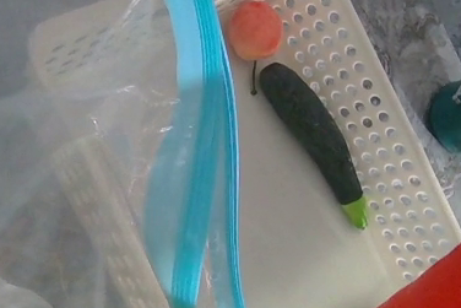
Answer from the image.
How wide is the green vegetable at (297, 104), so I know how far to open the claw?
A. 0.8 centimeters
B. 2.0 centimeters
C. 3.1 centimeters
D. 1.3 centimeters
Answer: C
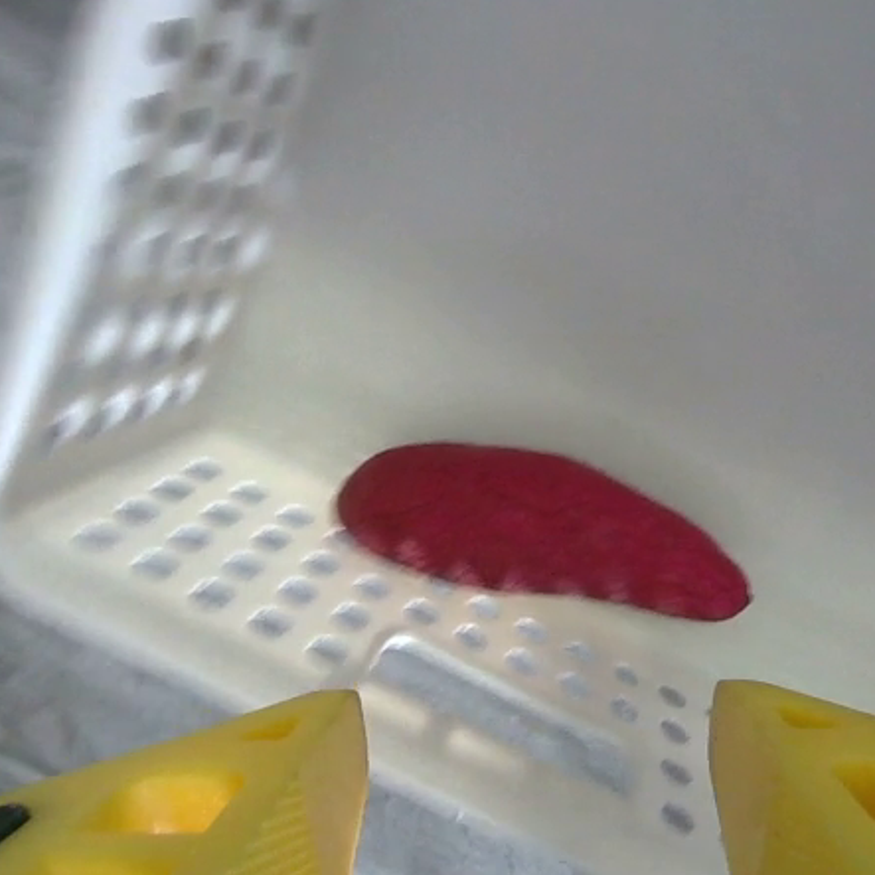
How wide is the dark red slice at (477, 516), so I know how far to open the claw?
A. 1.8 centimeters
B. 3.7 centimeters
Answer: B
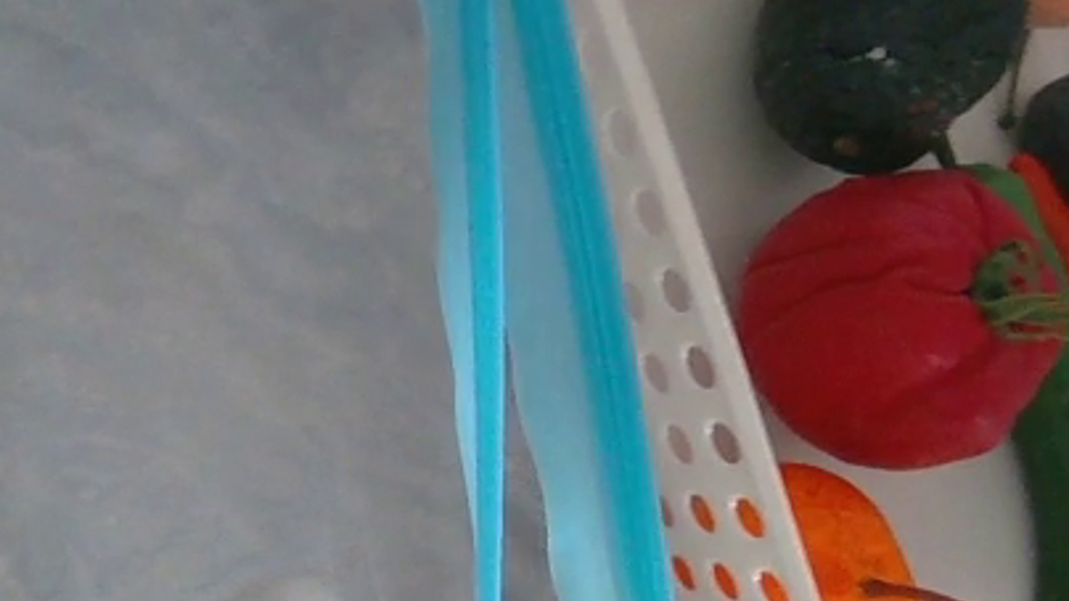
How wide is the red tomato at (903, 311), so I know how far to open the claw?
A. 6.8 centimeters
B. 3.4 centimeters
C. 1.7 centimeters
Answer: A
